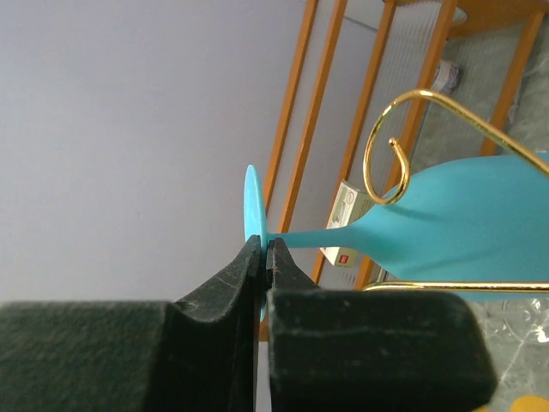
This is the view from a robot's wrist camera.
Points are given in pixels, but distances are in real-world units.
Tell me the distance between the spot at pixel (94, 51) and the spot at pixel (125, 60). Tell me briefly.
Straight line: 1.8 inches.
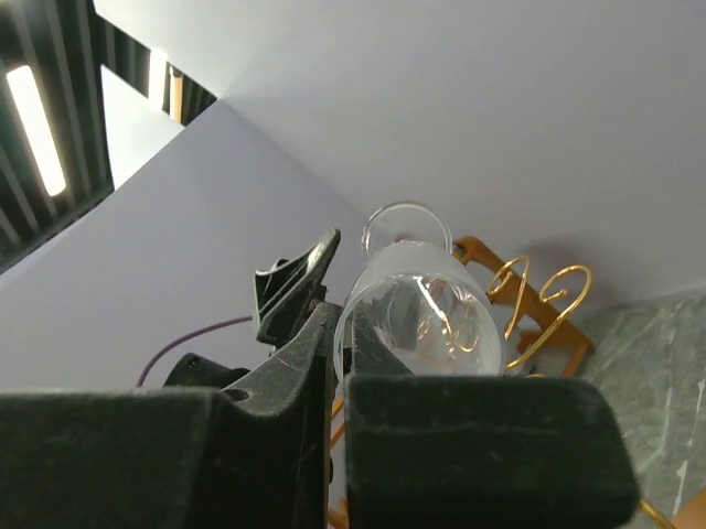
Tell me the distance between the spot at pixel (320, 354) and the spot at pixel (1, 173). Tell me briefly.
Straight line: 126.2 inches.
